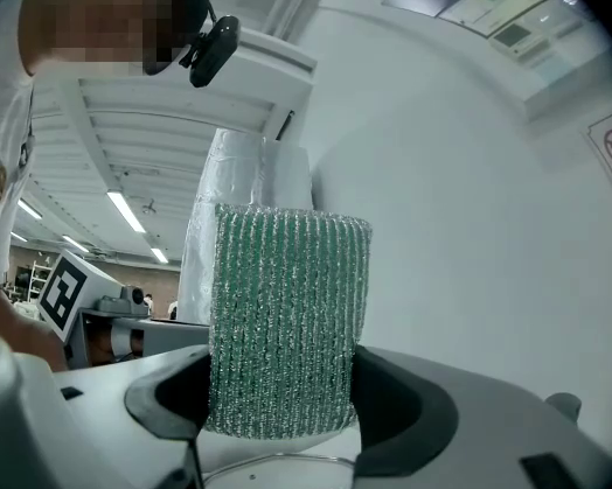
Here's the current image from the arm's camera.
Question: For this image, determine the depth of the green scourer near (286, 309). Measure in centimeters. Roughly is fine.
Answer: That's 10 cm.

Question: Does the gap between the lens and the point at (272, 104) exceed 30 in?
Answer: Yep

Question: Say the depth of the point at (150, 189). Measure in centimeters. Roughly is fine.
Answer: Looks like 182 cm.

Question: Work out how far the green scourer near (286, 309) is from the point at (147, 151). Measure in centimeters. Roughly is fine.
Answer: It comes to 233 cm.

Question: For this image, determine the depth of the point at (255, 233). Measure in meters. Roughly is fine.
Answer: The depth is 0.10 m.

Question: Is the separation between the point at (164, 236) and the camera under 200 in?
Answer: Yep

